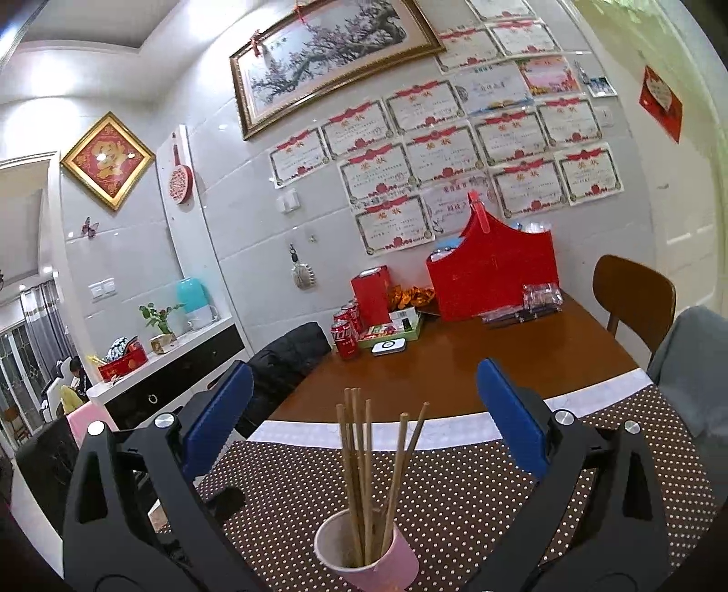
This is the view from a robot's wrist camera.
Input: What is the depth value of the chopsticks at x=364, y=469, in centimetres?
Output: Its depth is about 22.0 cm.
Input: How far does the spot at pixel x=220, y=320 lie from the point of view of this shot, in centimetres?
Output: The depth is 141.7 cm.
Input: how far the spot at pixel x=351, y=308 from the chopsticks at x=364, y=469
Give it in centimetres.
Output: Straight line: 76.8 cm.
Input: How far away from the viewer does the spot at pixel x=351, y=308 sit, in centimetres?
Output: Somewhere near 98.2 cm.
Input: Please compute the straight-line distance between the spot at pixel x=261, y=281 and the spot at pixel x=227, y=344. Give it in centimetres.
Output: Just about 39.6 cm.
